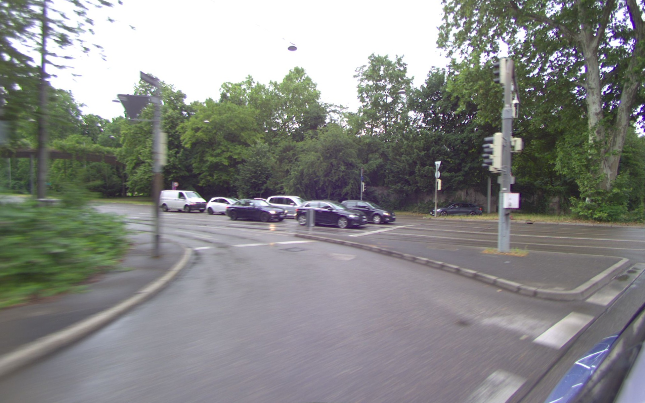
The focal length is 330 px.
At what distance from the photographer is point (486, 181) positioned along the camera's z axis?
37.6 meters

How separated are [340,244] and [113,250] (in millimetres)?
6583

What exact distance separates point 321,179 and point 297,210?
53.1 ft

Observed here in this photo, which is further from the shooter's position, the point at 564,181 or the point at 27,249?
the point at 564,181

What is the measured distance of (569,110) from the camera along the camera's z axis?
81.4 ft

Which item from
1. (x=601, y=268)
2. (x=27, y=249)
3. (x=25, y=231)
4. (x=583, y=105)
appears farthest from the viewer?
(x=583, y=105)

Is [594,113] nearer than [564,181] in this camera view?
Yes

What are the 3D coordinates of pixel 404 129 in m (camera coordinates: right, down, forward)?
(10.41, -7.83, 40.03)

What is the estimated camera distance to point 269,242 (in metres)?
12.1

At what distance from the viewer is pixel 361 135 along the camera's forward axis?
36858mm

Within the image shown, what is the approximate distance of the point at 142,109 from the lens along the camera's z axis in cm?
826

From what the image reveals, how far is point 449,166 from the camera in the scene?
111 ft

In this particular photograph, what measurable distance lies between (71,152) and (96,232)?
58044 millimetres

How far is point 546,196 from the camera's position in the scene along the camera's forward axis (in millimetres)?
36772

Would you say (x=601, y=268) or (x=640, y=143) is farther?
(x=640, y=143)

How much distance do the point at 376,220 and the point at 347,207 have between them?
281cm

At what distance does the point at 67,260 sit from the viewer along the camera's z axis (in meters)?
5.63

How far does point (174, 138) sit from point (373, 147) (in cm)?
2924

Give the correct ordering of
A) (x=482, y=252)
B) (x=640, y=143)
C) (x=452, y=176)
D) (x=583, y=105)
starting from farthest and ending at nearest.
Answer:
(x=640, y=143)
(x=452, y=176)
(x=583, y=105)
(x=482, y=252)

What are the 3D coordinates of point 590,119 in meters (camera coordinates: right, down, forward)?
(19.14, -5.28, 23.45)

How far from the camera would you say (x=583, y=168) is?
22.8 metres

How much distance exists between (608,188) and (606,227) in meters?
4.88

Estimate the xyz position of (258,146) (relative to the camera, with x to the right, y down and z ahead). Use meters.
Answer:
(-7.68, -6.35, 43.06)
